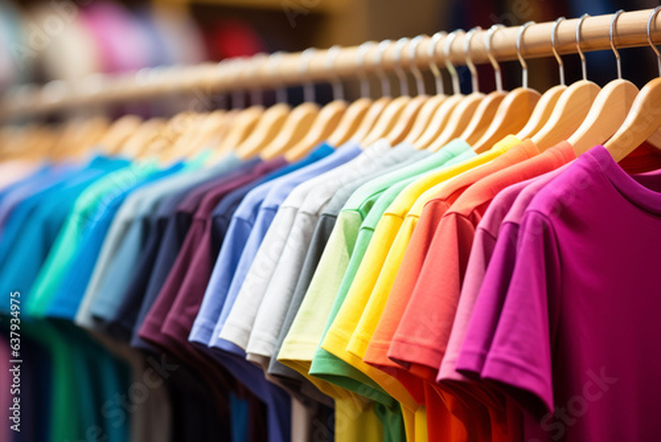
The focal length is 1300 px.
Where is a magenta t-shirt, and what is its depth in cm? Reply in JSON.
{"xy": [488, 282], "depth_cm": 122.9}
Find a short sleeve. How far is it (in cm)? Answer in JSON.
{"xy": [529, 319], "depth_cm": 120.5}
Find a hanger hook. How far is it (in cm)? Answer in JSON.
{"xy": [612, 40], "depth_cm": 142.0}
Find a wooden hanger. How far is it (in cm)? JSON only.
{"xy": [606, 107], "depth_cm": 141.0}
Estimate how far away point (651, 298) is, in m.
1.323
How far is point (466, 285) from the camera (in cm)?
125.9
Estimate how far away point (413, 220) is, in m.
1.354
